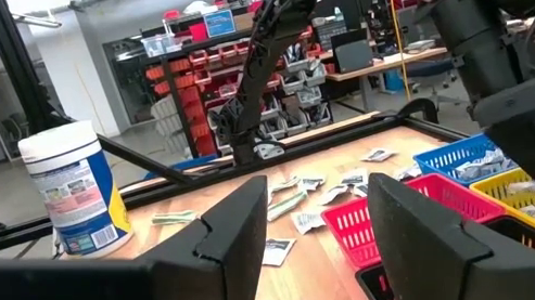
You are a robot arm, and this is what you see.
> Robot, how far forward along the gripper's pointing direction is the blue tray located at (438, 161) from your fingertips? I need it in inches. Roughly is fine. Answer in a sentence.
Ignoring sideways offset, the blue tray is ahead of the fingertips along the tool axis by 14 in.
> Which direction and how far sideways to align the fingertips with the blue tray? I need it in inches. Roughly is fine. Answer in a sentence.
To be in line with the blue tray, the fingertips should slide 8 in right.
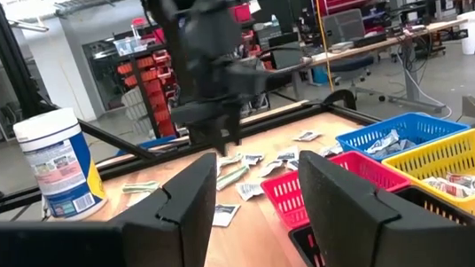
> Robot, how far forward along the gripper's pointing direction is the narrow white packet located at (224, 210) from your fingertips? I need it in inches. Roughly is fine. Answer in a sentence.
Ignoring sideways offset, the narrow white packet located at (224, 210) is ahead of the fingertips along the tool axis by 11 in.
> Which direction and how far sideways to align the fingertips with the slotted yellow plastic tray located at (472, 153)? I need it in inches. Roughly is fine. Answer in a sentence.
To be in line with the slotted yellow plastic tray, the fingertips should slide 13 in right.
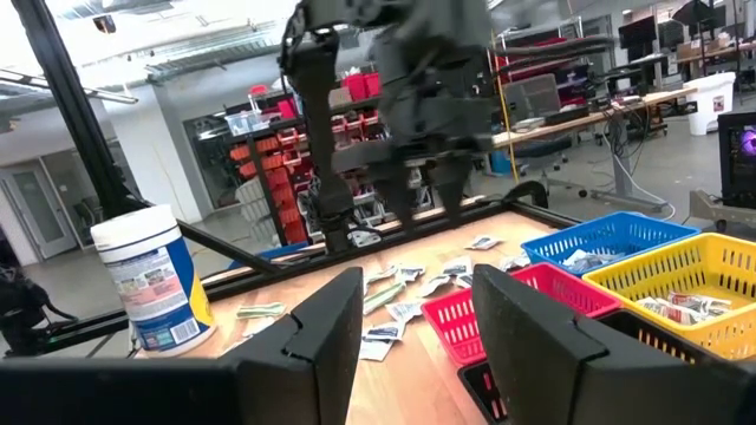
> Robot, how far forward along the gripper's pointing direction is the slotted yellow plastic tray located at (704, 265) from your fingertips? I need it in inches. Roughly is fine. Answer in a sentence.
Ignoring sideways offset, the slotted yellow plastic tray is ahead of the fingertips along the tool axis by 10 in.
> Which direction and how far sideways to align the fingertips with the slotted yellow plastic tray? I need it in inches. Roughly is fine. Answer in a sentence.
To be in line with the slotted yellow plastic tray, the fingertips should slide 13 in right.
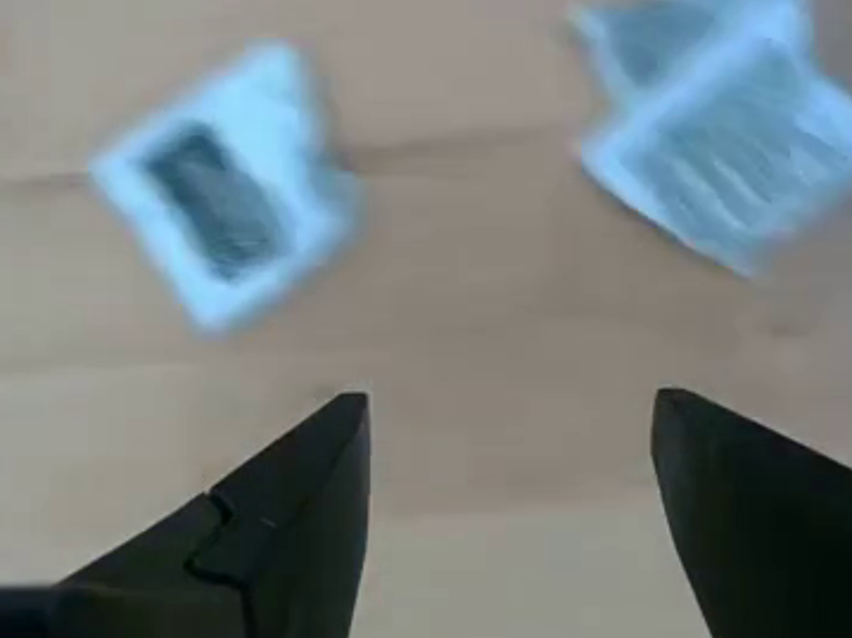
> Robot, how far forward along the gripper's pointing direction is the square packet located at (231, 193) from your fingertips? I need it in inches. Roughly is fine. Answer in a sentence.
Ignoring sideways offset, the square packet located at (231, 193) is ahead of the fingertips along the tool axis by 3 in.
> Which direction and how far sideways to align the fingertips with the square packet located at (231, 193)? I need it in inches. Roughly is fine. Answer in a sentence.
To be in line with the square packet located at (231, 193), the fingertips should slide 2 in left.
